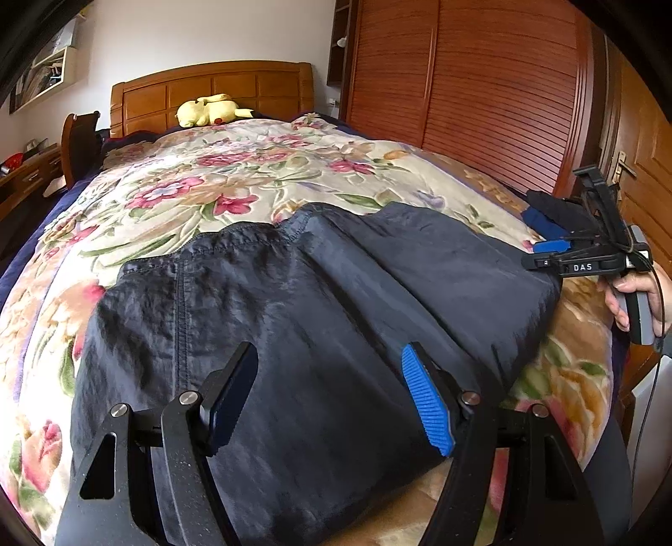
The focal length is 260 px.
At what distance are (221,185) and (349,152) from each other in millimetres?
466

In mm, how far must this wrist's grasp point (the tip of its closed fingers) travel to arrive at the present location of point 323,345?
37

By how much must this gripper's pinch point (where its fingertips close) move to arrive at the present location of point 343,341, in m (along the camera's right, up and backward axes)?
(0.011, -0.003, -0.039)

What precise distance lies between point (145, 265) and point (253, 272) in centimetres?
14.4

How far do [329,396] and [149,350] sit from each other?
129 millimetres

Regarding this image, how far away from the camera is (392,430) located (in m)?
0.123

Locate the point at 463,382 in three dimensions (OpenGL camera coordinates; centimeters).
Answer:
(9.0, -6.4, -14.5)

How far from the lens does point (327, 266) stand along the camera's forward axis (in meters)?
0.262

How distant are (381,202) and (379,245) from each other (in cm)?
25.1

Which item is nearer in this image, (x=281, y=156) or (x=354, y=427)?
(x=354, y=427)

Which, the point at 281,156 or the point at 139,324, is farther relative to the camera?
the point at 281,156

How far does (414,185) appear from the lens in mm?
602

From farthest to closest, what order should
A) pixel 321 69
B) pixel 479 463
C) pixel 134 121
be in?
pixel 321 69 → pixel 134 121 → pixel 479 463

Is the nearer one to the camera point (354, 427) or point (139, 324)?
point (354, 427)

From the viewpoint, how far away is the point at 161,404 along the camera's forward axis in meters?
0.117

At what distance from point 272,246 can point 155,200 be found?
40.0 cm

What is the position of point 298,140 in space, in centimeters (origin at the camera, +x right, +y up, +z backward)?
(-13.0, 63.3, -100.1)

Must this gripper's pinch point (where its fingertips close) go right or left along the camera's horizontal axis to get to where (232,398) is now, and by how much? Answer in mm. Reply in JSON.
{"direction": "left", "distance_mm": 33}

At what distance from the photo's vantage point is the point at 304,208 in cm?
36.2

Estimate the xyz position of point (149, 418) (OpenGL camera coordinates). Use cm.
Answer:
(-5.9, -4.4, -6.2)

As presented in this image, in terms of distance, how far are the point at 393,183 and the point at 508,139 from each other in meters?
0.505

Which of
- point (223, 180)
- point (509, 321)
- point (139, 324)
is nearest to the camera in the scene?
point (139, 324)

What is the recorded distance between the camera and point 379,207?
1.584 feet

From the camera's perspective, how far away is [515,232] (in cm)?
45.2

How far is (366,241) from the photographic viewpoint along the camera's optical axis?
0.978 ft

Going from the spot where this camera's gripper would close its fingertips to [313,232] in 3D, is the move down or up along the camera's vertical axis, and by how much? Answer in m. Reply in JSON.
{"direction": "up", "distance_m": 0.099}

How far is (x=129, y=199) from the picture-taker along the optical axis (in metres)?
0.492
